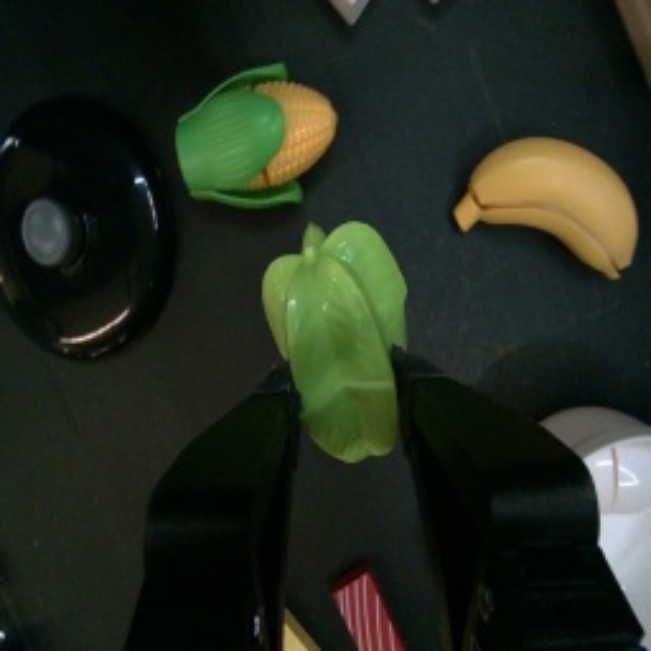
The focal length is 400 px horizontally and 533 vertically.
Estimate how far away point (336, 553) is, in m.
0.24
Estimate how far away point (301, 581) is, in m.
0.25
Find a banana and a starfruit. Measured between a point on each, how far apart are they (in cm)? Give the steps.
Banana: pixel (555, 199), depth ≈ 19.9 cm
Starfruit: pixel (336, 331), depth ≈ 12.3 cm
Difference across the image ≈ 12.2 cm
Depth difference = 19.9 - 12.3 = 7.6 cm
Distance = √(difference across the image² + depth difference²) = √(12.2² + 7.6²) = 14.4 cm
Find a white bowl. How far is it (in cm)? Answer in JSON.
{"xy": [611, 471], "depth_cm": 19.4}
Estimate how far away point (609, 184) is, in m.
0.20
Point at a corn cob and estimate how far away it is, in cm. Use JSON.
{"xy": [258, 133], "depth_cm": 18.2}
